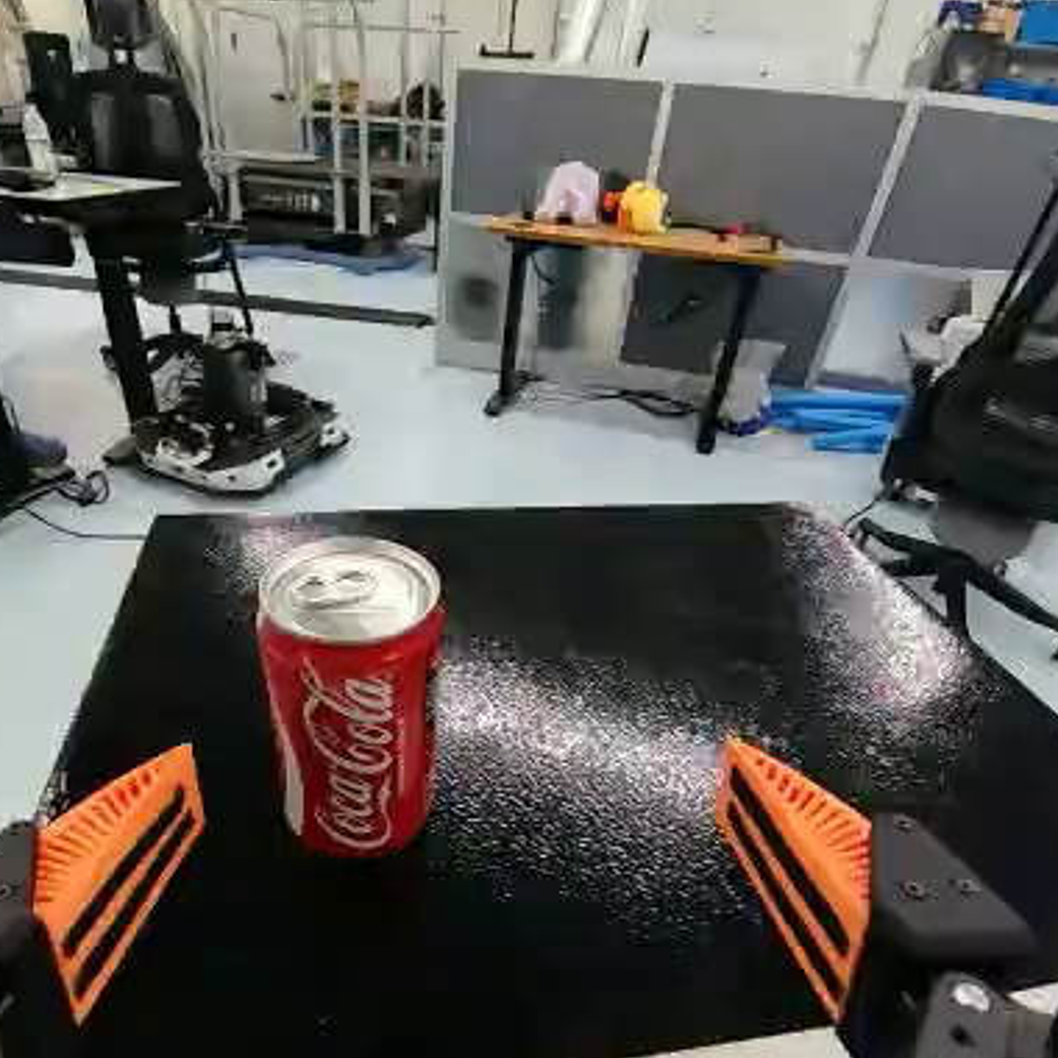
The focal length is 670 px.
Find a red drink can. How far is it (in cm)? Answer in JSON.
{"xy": [349, 708], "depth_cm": 20.7}
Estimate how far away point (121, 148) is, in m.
2.070
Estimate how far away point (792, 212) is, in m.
2.589
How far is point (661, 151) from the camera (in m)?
2.565
